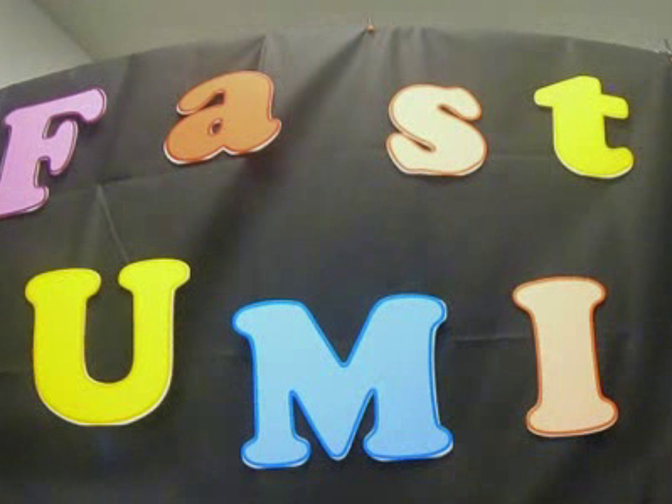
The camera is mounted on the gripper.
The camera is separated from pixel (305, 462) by 789 millimeters.
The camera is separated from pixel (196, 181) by 961 millimeters.
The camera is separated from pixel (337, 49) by 1073 millimeters.
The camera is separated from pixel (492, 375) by 814 millimeters.
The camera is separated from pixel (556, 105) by 1000 millimeters.
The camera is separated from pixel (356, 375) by 833 millimeters.
